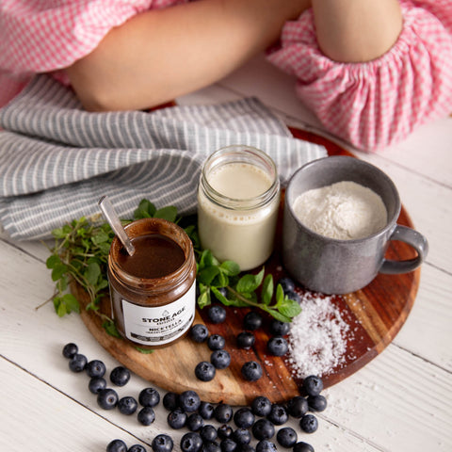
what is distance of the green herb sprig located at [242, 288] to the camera 756 mm
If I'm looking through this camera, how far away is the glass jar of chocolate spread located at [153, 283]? 676 mm
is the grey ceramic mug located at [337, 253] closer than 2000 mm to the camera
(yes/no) Yes
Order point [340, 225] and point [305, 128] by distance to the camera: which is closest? Point [340, 225]
